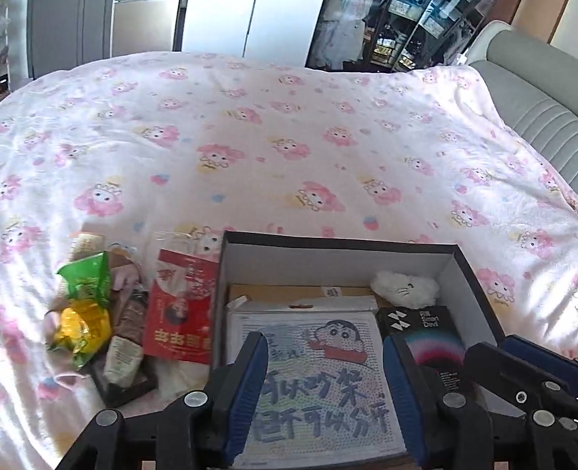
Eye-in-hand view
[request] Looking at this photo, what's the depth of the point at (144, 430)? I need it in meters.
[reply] Looks like 0.067 meters.
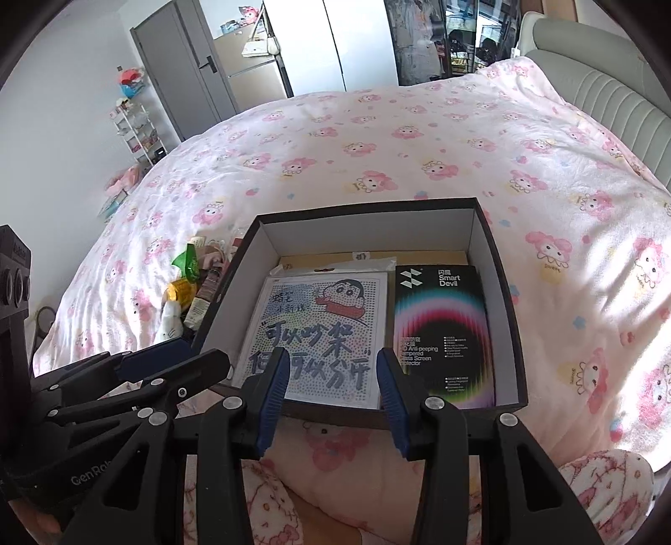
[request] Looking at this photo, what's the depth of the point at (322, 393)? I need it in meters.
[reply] Looks like 0.237 meters.
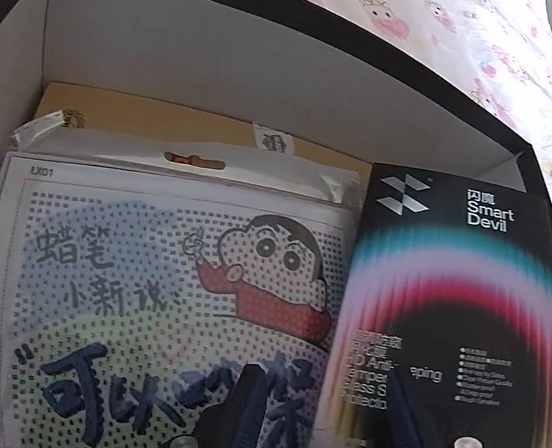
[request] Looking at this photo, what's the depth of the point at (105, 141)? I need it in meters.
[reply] Looks like 0.151 meters.
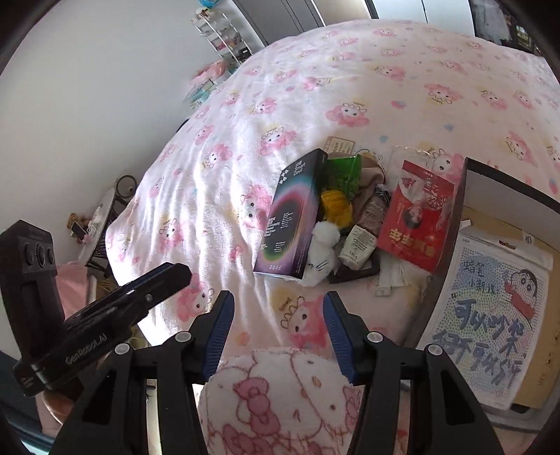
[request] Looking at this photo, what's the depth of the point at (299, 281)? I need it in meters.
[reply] Looks like 0.245 meters.
